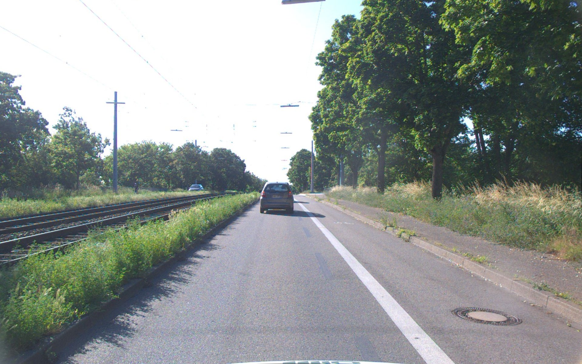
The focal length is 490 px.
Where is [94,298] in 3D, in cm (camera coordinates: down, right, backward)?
(127, -224, -544)

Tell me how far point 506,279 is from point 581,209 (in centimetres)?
427

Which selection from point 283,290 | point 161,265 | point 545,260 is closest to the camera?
point 283,290

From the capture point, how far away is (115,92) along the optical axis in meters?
54.0

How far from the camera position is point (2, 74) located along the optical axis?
1410 inches

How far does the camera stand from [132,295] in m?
6.37

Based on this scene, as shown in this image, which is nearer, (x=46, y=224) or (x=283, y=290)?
(x=283, y=290)

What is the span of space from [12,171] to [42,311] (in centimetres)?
4817

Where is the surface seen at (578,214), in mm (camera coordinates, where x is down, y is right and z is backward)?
(739, 6114, -10577)

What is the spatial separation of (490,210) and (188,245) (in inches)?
336

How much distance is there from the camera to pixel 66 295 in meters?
4.71

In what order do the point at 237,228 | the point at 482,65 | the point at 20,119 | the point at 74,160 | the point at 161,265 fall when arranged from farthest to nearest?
the point at 74,160
the point at 20,119
the point at 237,228
the point at 482,65
the point at 161,265

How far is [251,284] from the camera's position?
23.6 ft

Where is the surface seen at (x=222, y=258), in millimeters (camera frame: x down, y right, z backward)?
(1489, -1438, -9584)

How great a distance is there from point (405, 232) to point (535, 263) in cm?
552

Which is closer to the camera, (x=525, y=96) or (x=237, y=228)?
(x=237, y=228)

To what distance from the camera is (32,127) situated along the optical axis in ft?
138

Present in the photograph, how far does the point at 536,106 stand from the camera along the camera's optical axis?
20.4 meters

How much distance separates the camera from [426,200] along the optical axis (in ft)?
70.3

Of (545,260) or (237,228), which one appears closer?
(545,260)

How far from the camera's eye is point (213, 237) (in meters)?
13.3

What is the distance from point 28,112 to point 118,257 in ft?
138

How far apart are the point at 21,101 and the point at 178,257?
39186 millimetres
